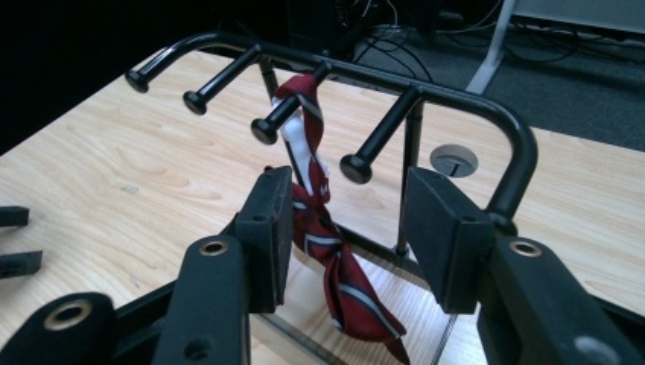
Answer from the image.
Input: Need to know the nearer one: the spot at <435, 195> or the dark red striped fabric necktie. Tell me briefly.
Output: The spot at <435, 195> sits closer.
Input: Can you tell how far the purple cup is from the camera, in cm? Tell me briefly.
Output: I don't see the purple cup anywhere in the frame.
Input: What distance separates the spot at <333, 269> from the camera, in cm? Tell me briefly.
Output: It's about 18.0cm away.
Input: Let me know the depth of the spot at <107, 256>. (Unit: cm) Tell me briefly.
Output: About 33.0cm from the camera.
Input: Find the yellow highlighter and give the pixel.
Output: There isn't a yellow highlighter in this view.
